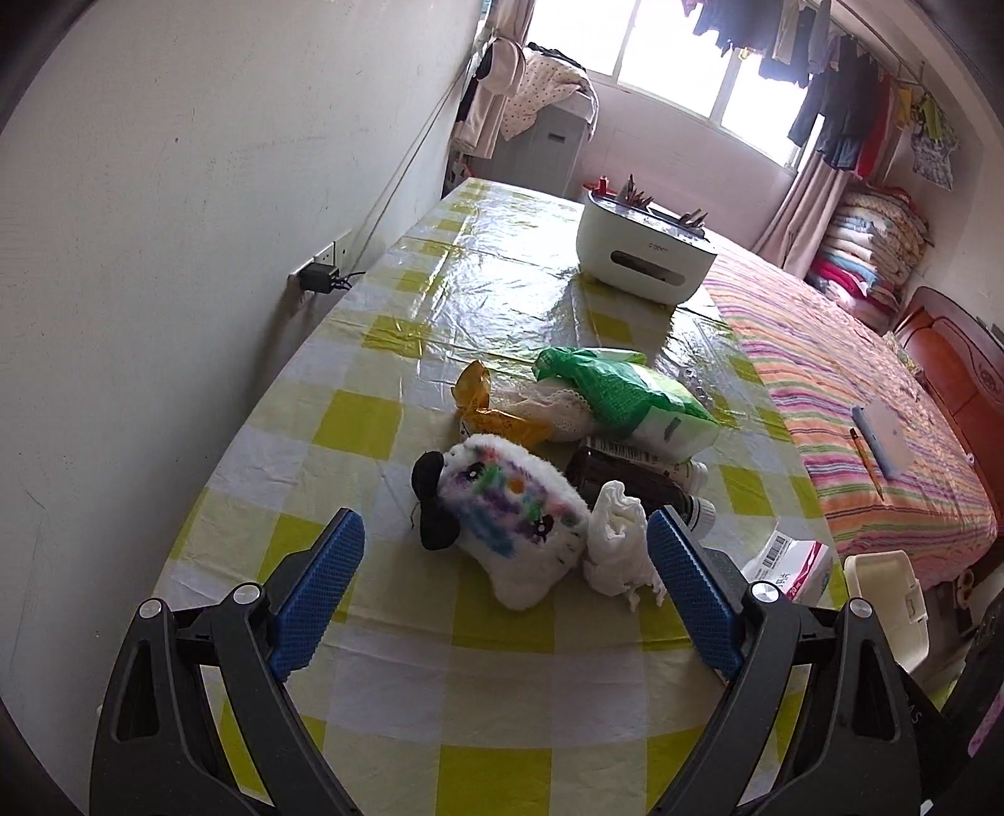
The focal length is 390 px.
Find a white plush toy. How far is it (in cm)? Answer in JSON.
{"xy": [509, 528], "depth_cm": 18.8}
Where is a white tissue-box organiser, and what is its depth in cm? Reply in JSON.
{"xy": [647, 252], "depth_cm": 46.7}
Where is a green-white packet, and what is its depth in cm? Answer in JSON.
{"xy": [628, 396], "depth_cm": 24.3}
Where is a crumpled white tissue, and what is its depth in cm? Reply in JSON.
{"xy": [619, 540], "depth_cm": 17.6}
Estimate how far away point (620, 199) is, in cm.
53.0
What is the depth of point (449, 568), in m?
0.208
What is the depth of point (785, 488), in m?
0.323
